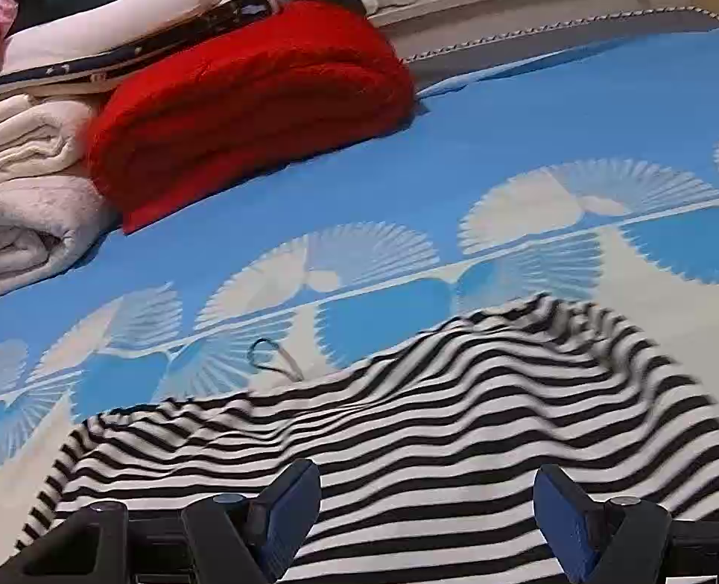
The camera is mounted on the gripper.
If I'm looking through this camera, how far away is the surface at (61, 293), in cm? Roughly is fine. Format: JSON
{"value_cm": 86}
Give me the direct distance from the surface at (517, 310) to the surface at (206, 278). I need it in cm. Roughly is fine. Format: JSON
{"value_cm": 44}
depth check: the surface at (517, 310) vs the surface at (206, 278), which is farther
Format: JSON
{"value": "surface at (206, 278)"}
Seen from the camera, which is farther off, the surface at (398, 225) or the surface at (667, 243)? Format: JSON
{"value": "surface at (398, 225)"}
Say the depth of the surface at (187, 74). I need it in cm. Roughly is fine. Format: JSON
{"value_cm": 81}
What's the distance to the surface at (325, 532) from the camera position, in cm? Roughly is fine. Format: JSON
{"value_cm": 26}
